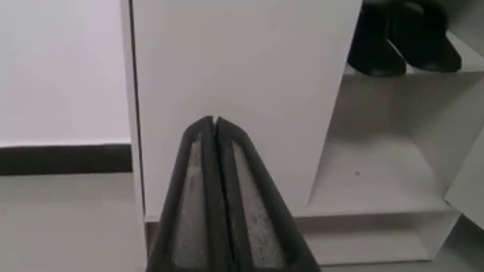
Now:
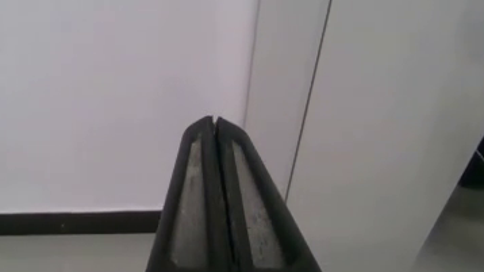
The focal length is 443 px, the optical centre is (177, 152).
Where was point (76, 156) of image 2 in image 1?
out of view
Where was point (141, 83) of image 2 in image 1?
out of view
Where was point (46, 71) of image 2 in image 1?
out of view
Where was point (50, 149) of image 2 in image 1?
out of view
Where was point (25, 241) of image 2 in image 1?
out of view
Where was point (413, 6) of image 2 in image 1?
out of view
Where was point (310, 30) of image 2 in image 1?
out of view
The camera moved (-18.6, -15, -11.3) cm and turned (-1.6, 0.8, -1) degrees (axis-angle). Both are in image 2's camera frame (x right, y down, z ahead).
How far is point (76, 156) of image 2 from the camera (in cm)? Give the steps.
Same point in image 1: out of view, so can't triangulate
Estimated depth ≈ 78.0 cm
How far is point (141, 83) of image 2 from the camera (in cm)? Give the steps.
Same point in image 1: out of view, so can't triangulate
Estimated depth ≈ 69.9 cm
